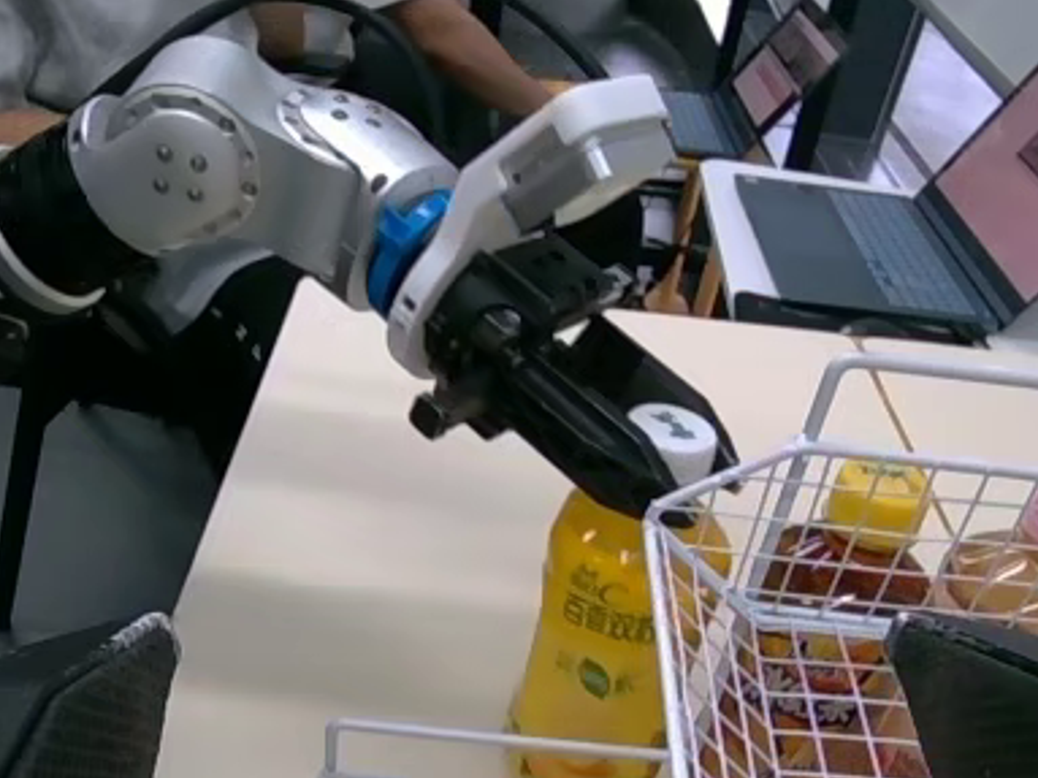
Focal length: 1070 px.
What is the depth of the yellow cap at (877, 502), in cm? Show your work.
Real span: about 2.8 cm
Endpoints: (832, 487), (922, 517)
Span in pixels = sqrt((922 - 832)^2 + (517 - 487)^2) = 95 px
Depth = focal length * real span / span in pixels = 1070 * 2.8 / 95 = 31.5 cm
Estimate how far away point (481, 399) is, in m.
0.34
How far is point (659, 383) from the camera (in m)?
0.35
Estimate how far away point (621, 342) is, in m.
0.35
